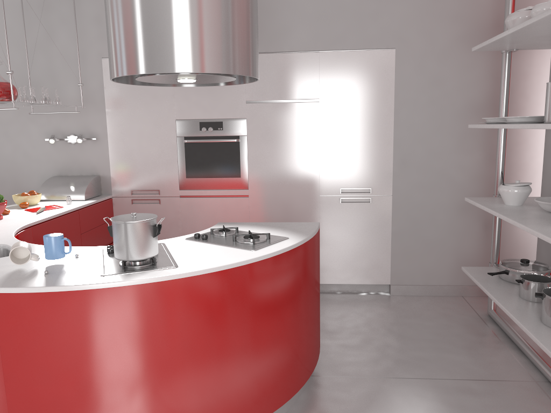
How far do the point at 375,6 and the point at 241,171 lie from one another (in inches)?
66.4

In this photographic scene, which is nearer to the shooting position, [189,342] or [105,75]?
[189,342]

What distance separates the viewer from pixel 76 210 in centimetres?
357

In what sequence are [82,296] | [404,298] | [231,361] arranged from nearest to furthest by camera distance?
[82,296]
[231,361]
[404,298]

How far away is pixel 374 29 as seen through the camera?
3.75 m

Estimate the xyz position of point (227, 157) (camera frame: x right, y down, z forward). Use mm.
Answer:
(-401, -415, 4018)

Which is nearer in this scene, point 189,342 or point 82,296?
point 82,296

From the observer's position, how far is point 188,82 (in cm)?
214

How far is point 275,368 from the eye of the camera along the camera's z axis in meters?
2.26

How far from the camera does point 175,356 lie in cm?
192

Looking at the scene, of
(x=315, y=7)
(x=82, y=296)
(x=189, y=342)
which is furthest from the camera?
(x=315, y=7)

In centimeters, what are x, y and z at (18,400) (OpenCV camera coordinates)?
(-98, 74, 182)

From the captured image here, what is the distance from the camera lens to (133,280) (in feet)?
5.93

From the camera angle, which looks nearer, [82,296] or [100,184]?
[82,296]

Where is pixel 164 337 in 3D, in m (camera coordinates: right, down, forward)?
(-0.44, 0.52, 1.89)

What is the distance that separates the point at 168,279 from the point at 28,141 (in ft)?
9.78

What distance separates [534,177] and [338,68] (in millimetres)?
1802

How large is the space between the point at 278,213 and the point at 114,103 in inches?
65.5

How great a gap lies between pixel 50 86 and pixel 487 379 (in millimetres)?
3929

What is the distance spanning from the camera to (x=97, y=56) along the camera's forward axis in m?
3.97

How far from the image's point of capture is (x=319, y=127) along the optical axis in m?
3.91

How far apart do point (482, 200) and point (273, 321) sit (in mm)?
1818

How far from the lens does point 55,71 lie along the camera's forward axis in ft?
13.2
